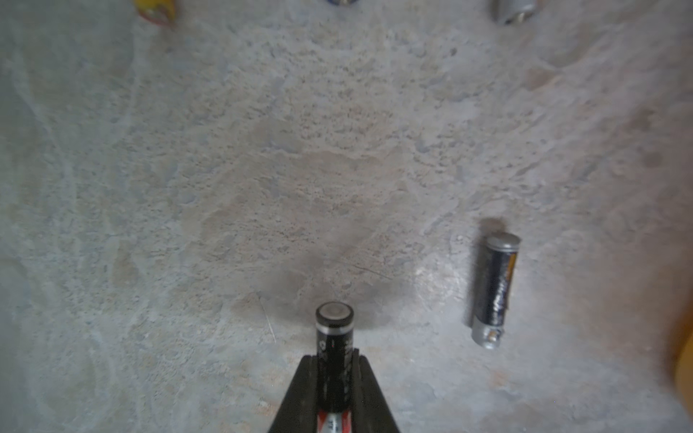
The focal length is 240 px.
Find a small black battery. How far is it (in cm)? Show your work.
Location: (501, 245)
Edges: (483, 346), (504, 232)
Apparent span = √((504 - 483)² + (346 - 232)²) = 116 px
Actual span ≈ 4.2 cm
Distance = focal length × actual span / apparent span = 240 × 4.2 / 116 = 8.7 cm
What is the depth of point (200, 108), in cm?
8.3
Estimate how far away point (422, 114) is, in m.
0.08
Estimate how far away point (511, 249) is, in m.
0.08
